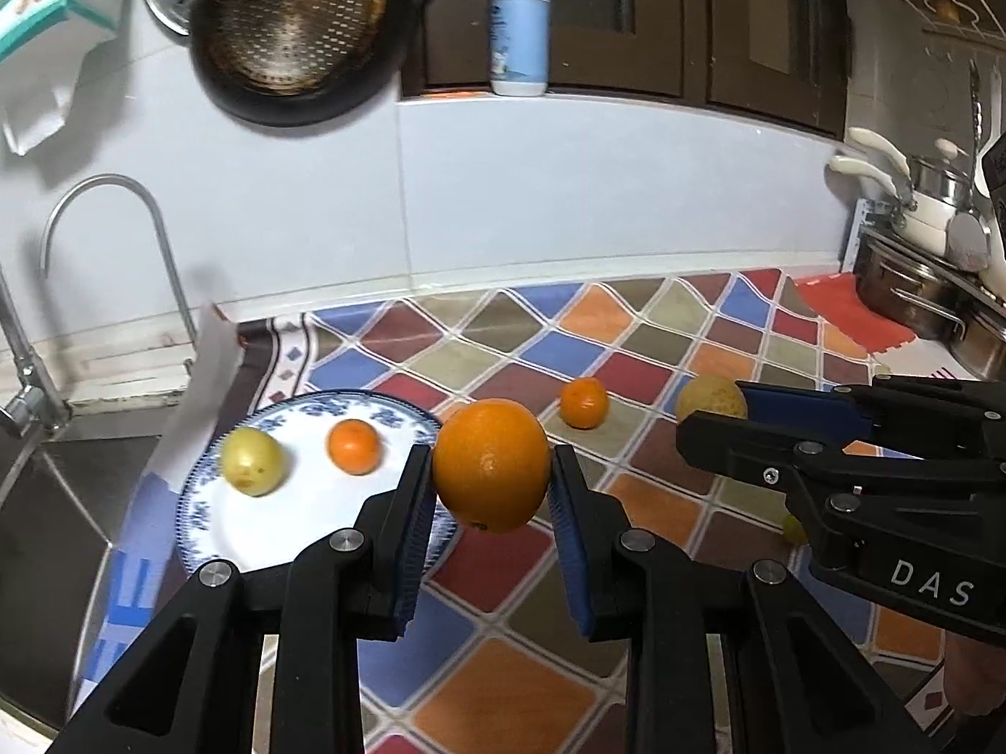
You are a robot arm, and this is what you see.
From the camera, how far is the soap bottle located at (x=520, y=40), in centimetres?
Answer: 37.5 centimetres from the camera.
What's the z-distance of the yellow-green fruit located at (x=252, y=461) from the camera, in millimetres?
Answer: Maybe 265 millimetres.
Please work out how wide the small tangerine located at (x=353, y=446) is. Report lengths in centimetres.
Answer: About 4.3 centimetres.
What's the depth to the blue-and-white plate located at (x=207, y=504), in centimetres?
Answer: 26.2 centimetres from the camera.
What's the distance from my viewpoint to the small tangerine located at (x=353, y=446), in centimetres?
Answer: Maybe 29.2 centimetres.
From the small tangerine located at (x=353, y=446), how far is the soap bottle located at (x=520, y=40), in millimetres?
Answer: Roughly 406 millimetres in a straight line.
